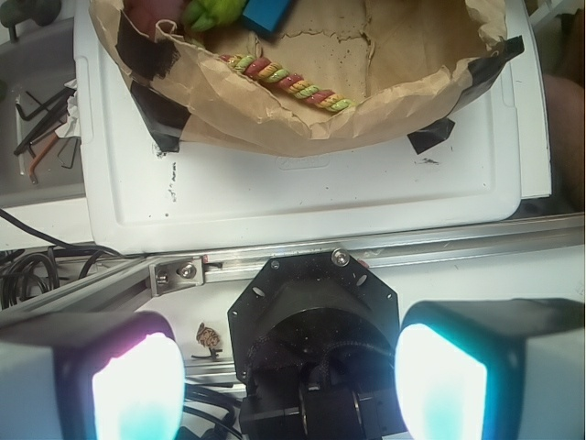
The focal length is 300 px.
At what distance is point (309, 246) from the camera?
283mm

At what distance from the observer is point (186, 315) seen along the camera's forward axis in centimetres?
29.1

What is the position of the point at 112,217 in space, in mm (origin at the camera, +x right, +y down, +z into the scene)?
(-161, -6, 287)

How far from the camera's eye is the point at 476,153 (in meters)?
0.282

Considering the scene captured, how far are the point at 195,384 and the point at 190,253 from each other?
129mm

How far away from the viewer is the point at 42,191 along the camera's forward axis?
0.983ft

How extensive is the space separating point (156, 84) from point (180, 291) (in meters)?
0.197

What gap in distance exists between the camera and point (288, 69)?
0.293 m

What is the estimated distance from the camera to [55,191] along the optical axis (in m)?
0.296

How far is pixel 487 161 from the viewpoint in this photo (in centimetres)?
28.2

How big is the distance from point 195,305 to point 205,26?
0.844 feet

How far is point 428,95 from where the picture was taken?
0.523 ft

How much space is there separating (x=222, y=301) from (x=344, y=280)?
117 mm

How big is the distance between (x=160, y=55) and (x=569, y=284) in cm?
40.5

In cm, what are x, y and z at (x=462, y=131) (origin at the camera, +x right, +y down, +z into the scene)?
(17.8, -8.9, 28.2)

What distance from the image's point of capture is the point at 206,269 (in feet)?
0.938

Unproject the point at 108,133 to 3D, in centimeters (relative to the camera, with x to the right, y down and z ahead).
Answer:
(-16.5, -8.8, 28.5)

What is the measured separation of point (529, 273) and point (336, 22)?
31.3cm
